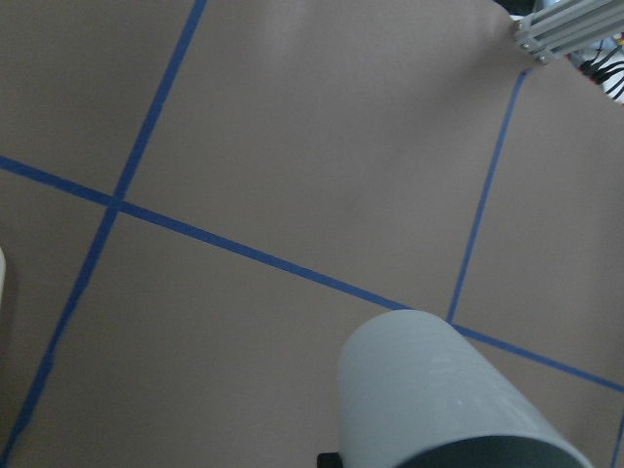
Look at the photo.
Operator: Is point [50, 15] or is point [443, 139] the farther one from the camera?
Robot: point [443, 139]
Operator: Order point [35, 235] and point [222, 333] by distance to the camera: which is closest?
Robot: point [35, 235]
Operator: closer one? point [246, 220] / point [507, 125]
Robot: point [246, 220]
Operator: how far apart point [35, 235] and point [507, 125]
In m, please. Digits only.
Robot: 0.549
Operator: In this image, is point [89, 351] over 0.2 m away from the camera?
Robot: Yes
